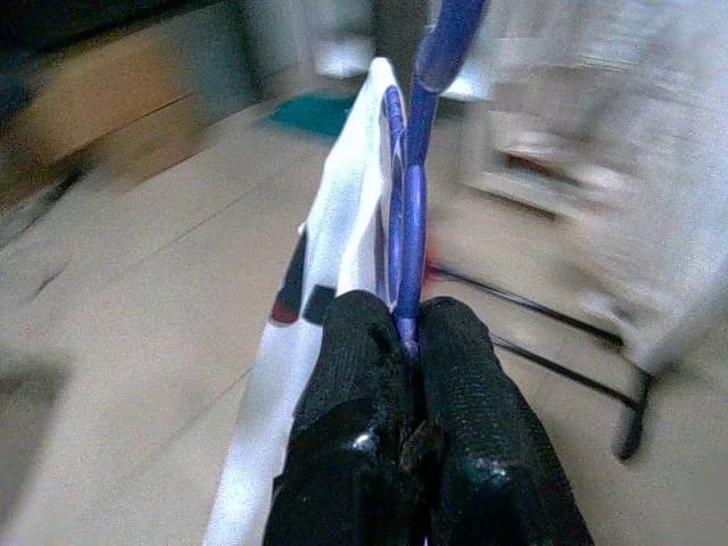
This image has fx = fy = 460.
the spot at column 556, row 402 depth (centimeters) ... 85.8
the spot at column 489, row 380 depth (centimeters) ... 6.7
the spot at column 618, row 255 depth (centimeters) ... 63.4
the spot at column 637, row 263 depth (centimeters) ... 61.4
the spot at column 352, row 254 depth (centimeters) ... 13.1
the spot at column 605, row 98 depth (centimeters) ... 55.2
